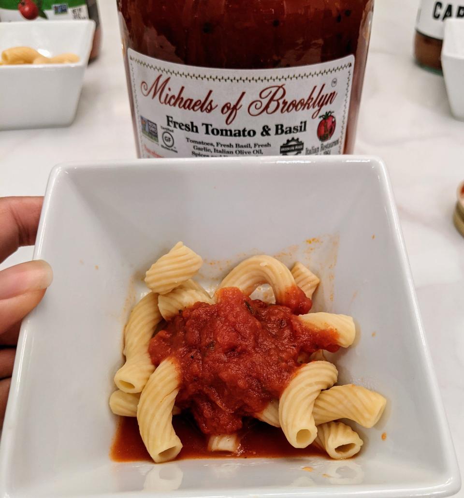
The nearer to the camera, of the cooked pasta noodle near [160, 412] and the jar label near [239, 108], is the cooked pasta noodle.
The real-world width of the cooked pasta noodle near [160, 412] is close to 1.1 centimetres.
